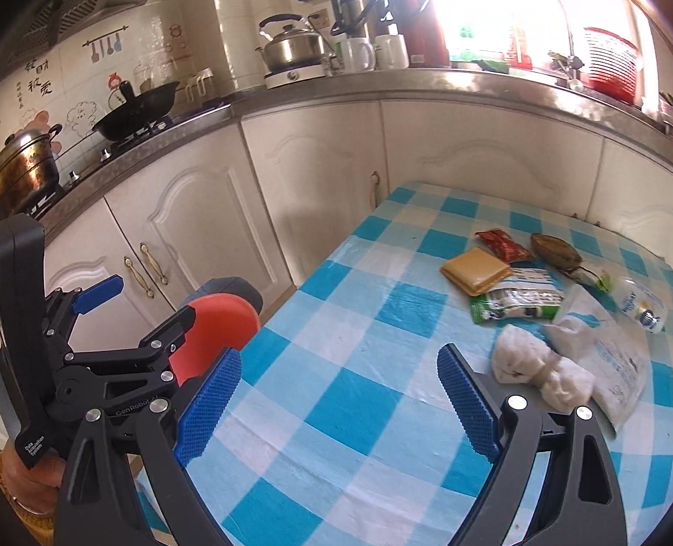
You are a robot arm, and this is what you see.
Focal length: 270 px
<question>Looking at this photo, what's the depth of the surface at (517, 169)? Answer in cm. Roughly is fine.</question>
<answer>35 centimetres.</answer>
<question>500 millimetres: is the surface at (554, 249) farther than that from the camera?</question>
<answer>No.</answer>
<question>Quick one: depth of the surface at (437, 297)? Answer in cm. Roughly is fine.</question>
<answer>25 centimetres.</answer>
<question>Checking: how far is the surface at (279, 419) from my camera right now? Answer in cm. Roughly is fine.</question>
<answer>18 centimetres.</answer>
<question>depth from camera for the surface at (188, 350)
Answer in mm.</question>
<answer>431 millimetres.</answer>
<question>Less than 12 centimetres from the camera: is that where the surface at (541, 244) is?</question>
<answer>No.</answer>
